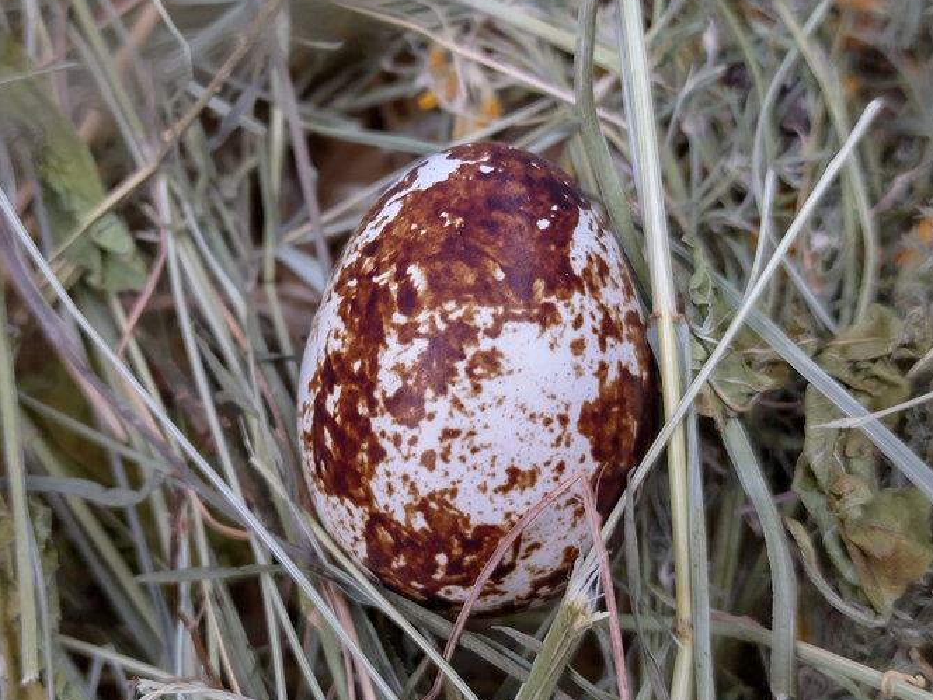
**How about the speckled egg, does it exceed 0.6 inches across?**
Yes.

